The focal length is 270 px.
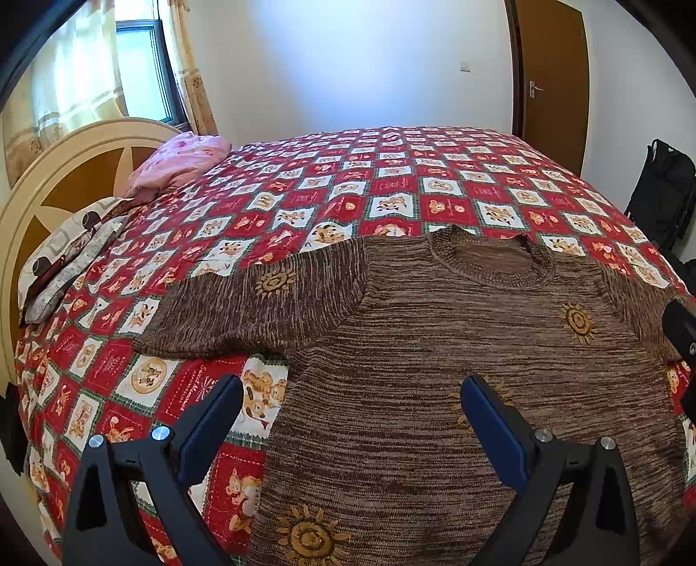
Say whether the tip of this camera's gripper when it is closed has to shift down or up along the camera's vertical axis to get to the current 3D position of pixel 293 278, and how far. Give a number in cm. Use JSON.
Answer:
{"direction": "up", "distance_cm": 5.6}

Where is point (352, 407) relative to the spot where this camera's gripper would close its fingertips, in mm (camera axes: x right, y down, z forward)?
(2, 36, 34)

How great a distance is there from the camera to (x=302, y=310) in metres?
0.235

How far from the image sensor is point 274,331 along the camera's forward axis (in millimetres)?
209

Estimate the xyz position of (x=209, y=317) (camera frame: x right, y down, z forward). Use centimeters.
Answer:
(-14.6, 1.8, 25.0)

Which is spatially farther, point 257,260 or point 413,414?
point 257,260

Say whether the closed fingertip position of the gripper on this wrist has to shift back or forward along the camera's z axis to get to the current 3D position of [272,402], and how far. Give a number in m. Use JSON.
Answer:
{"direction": "forward", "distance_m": 0.047}

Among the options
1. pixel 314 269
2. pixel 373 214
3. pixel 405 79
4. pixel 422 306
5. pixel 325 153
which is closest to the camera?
pixel 422 306

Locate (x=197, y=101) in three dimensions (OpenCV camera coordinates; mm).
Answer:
(-859, -1110, 1005)

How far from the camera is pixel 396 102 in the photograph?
135.3 cm

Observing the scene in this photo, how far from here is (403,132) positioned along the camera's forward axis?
33.20 inches

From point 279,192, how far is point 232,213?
10.4 centimetres

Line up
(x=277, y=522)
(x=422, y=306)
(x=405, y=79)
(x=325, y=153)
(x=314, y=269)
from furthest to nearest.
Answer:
(x=405, y=79), (x=325, y=153), (x=314, y=269), (x=422, y=306), (x=277, y=522)

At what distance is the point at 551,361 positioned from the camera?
0.162 meters

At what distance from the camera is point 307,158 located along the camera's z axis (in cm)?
65.2

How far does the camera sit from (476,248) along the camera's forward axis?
10.52 inches

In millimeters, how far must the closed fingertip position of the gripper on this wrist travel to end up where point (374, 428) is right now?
54

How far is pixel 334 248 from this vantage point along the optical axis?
0.964 feet

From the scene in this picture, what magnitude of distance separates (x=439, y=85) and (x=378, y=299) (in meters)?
1.768

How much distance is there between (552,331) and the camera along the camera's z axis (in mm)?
181

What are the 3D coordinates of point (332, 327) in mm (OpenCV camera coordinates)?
(-14, 22, 214)

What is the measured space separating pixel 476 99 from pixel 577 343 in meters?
1.824

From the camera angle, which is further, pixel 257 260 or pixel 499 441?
pixel 257 260

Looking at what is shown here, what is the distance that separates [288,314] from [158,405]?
0.151 metres

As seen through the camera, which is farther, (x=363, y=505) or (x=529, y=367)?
(x=529, y=367)

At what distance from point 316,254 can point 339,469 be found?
0.729 ft

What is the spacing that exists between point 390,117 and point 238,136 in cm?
108.0
